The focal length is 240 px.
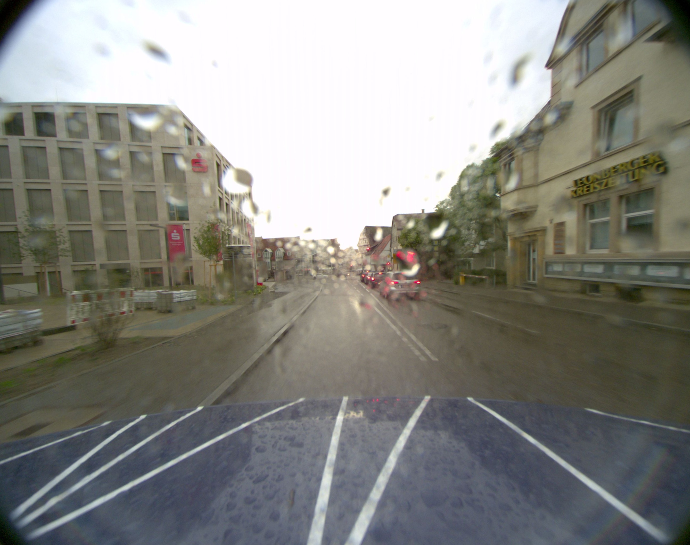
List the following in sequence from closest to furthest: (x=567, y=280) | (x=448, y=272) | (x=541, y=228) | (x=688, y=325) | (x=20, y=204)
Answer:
(x=688, y=325) < (x=567, y=280) < (x=541, y=228) < (x=20, y=204) < (x=448, y=272)

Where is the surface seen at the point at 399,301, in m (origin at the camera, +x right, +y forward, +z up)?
(2.69, 12.14, -1.33)

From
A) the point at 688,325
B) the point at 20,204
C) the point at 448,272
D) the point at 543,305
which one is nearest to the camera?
the point at 688,325

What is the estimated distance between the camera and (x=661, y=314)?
6798 mm

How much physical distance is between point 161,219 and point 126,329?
949 inches

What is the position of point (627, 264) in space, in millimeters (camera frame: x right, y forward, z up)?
(9171, 7912, 348)

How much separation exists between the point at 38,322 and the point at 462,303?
13.3 m

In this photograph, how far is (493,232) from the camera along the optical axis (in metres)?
24.5

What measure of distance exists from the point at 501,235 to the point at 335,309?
2258cm

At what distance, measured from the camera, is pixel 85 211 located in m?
22.9

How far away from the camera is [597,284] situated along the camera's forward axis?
9.03m

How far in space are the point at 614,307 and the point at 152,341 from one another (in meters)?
13.8

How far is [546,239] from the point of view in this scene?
37.1ft

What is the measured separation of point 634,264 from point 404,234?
30993 mm

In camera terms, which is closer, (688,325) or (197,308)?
(688,325)

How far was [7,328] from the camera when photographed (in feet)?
16.4

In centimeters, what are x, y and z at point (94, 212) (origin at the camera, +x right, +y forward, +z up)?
(-2372, 2282, 588)

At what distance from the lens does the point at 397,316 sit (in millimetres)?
8493

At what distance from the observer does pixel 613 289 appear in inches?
334

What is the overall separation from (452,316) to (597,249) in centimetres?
669

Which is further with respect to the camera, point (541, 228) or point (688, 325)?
point (541, 228)

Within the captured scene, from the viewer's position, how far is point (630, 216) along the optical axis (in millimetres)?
8020

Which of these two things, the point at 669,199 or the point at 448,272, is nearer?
the point at 669,199
